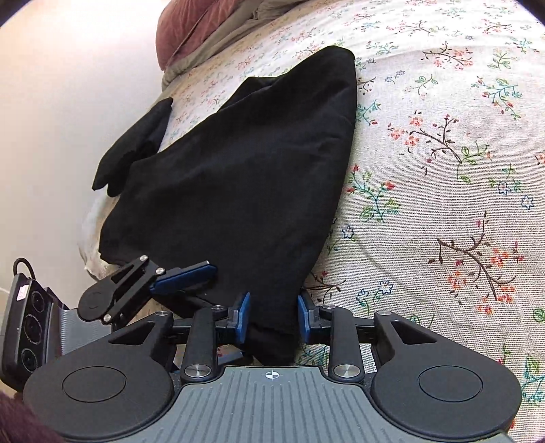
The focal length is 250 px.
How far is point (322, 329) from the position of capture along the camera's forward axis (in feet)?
0.29

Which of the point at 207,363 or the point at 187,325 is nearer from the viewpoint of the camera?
the point at 207,363

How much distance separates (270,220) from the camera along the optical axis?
0.644ft

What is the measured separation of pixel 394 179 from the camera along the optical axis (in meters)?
0.15

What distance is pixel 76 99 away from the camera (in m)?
1.06

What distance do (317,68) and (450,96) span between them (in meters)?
0.13

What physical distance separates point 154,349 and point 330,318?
0.07 m

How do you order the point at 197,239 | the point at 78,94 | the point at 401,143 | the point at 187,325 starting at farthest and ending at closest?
the point at 78,94 → the point at 197,239 → the point at 401,143 → the point at 187,325

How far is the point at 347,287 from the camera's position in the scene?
0.15 meters

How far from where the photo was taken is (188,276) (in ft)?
0.64

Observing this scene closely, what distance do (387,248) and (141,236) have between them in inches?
12.85

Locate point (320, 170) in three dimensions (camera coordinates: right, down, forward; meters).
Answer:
(0.035, -0.049, 0.184)

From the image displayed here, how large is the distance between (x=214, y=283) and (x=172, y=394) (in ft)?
0.51

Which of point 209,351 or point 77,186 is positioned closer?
point 209,351

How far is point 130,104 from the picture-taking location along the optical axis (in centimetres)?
134.6

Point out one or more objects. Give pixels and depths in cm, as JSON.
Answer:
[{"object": "floral bedsheet", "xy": [442, 170], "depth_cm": 13.0}, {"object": "black pants", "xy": [245, 177], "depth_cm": 23.5}]

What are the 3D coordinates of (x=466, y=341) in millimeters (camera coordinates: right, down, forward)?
(95, 53, 90)

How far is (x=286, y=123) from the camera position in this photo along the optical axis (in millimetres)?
237
